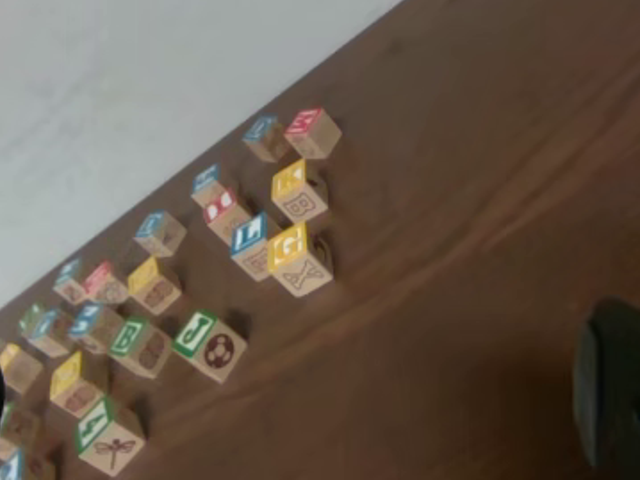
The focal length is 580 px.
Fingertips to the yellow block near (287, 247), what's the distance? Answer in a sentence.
The yellow block near (287, 247) sits 26.8 centimeters from the gripper's fingertips.
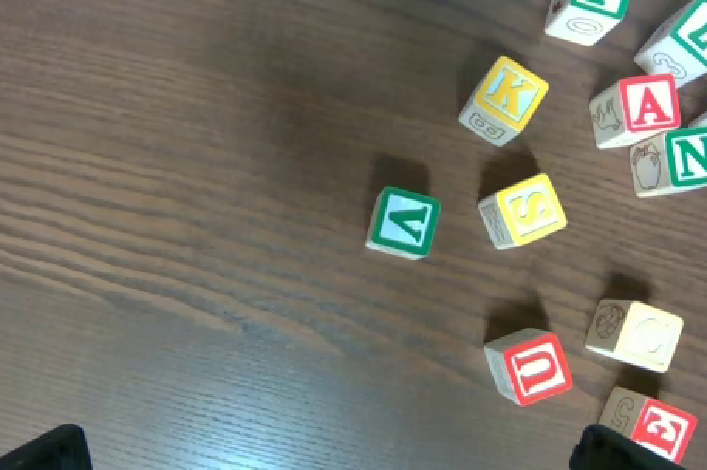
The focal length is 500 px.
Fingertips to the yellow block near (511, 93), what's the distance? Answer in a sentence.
The yellow block near (511, 93) sits 23.1 centimeters from the gripper's fingertips.
